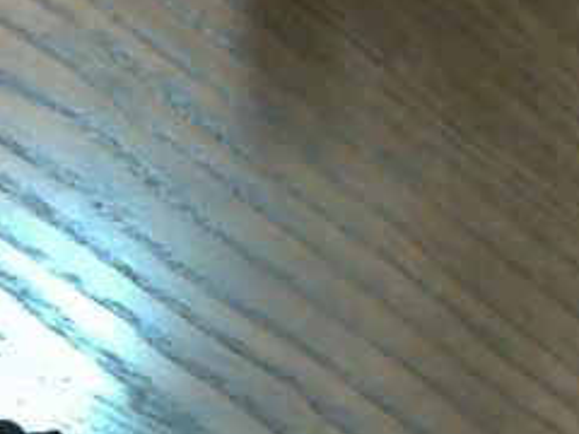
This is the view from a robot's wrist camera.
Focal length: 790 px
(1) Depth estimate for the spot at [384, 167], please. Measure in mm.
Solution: I'd estimate 199 millimeters.
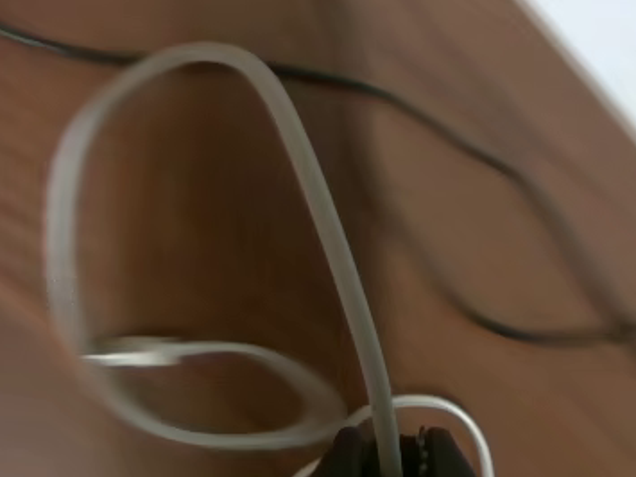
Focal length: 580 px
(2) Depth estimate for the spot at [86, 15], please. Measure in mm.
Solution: I'd estimate 272 millimeters.
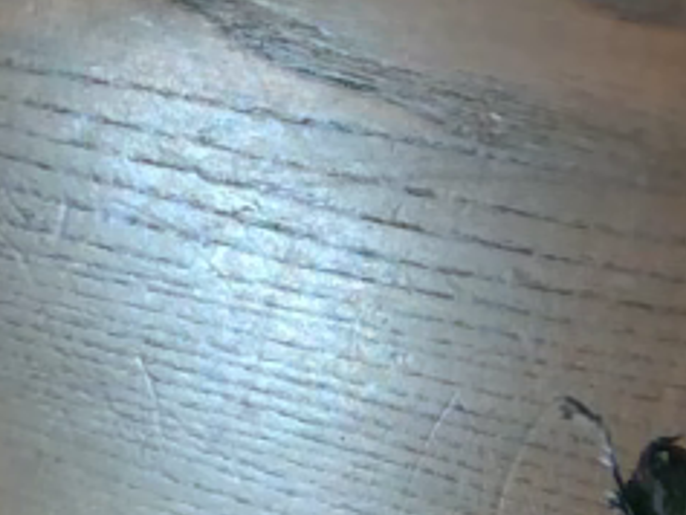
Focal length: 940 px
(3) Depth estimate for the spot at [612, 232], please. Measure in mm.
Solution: I'd estimate 134 millimeters.
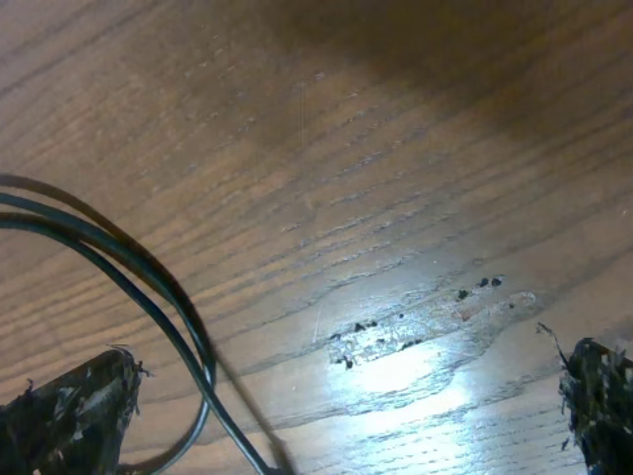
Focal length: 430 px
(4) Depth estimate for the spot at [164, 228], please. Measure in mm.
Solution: I'd estimate 180 millimeters.
